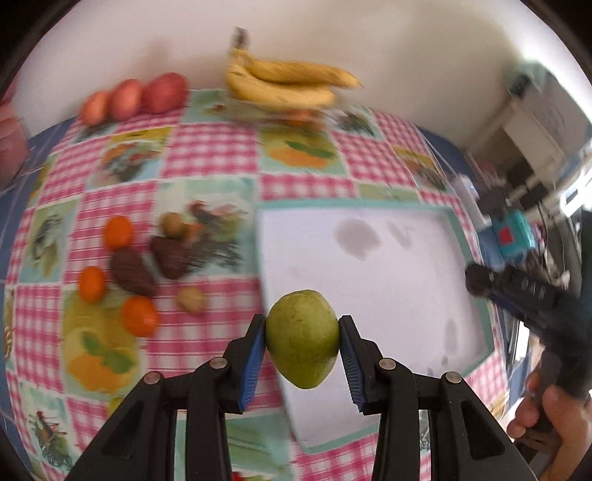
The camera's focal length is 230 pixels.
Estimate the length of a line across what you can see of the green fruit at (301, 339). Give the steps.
Actual size ≈ 3.5 cm
Edge pixels: (266, 339), (339, 339)
Size in pixels = 339 − 266 = 73 px
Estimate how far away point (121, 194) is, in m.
0.203
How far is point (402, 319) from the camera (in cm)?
23.0
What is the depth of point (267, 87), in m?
0.235
